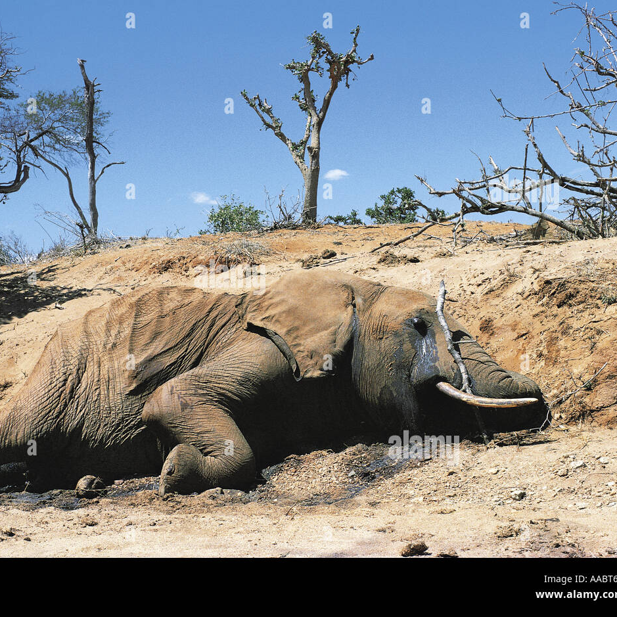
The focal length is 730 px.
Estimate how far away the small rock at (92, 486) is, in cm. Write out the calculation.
Edges: (75, 487), (105, 486)
Physical size ≈ 26.9 cm
Size in the image = √((105 − 75)² + (487 − 486)²) = 30 px
Depth = focal length × physical size ÷ size in the image = 730 × 26.9 ÷ 30 = 654.6 cm
